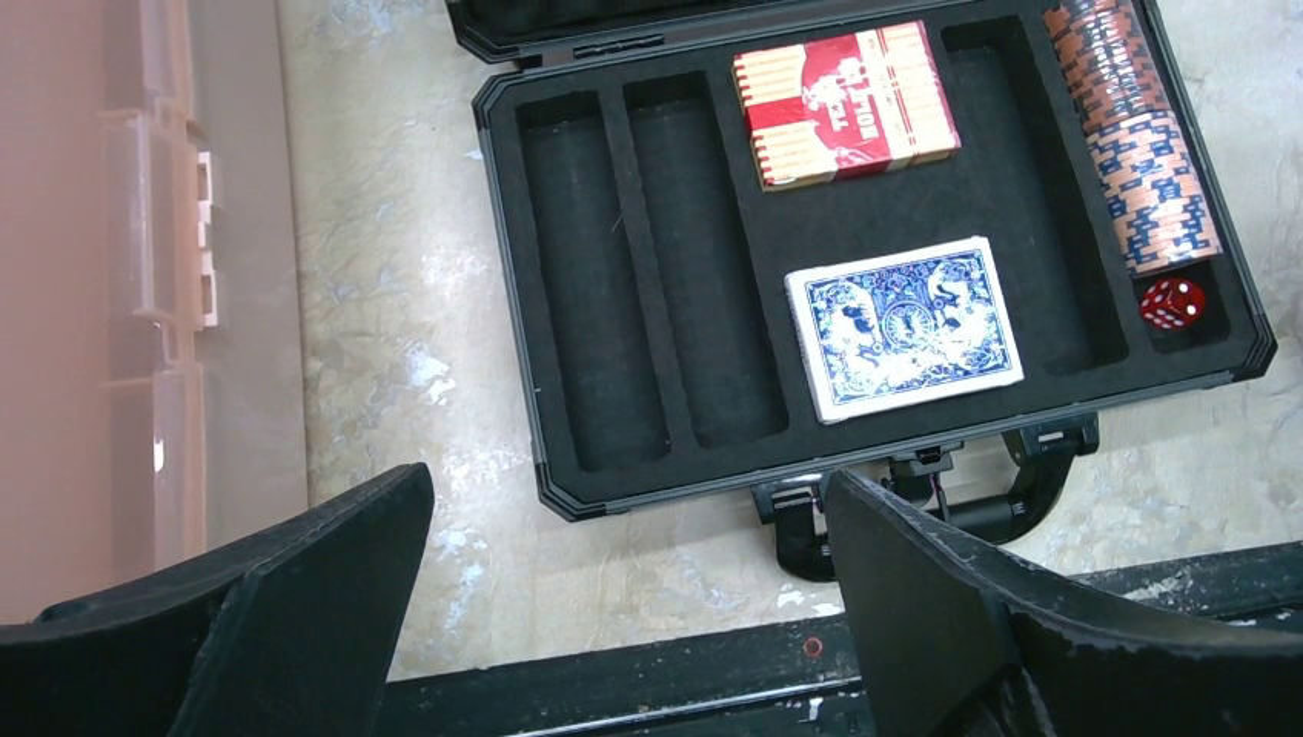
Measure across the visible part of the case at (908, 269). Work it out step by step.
True span ~ 33.7 cm
Endpoints: (506, 269), (1246, 269)
Apparent span = 1246 - 506 = 740 px
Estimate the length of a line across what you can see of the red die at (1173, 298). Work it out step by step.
True span ~ 2.3 cm
Endpoints: (1173, 278), (1173, 327)
Apparent span = 327 - 278 = 49 px
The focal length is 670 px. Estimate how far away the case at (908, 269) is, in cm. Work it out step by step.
Depth = focal length * true span / apparent span = 670 * 33.7 / 740 = 30.5 cm
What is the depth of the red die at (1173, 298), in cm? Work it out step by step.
Depth = focal length * true span / apparent span = 670 * 2.3 / 49 = 31.4 cm
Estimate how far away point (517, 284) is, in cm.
29.4
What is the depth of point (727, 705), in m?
0.32
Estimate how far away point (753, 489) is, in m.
0.28
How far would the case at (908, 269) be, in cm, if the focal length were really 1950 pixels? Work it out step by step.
Depth = focal length * true span / apparent span = 1950 * 33.7 / 740 = 88.8 cm
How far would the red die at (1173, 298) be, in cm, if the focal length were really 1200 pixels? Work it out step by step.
Depth = focal length * true span / apparent span = 1200 * 2.3 / 49 = 56.3 cm
